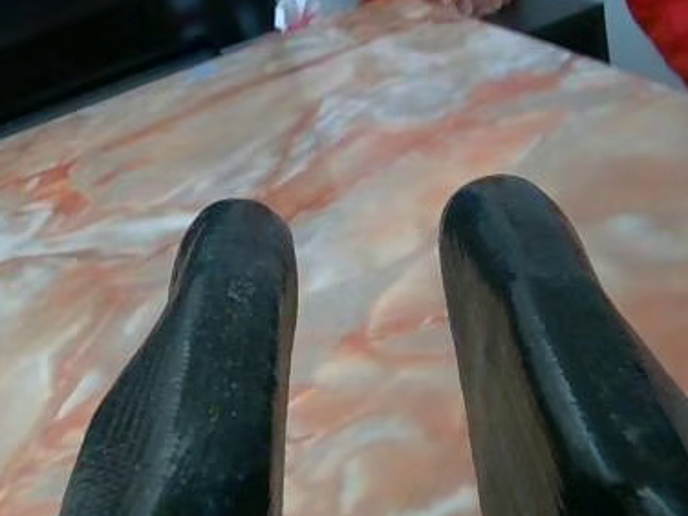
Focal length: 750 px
depth diff pixel [216, 182] - pixel [544, 222] = 40.2 cm.
farthest of pixel [77, 321] and pixel [427, 370] = Pixel [77, 321].
depth of pixel [562, 110] = 43.7 cm.
camera range to pixel [346, 227] = 38.9 cm.
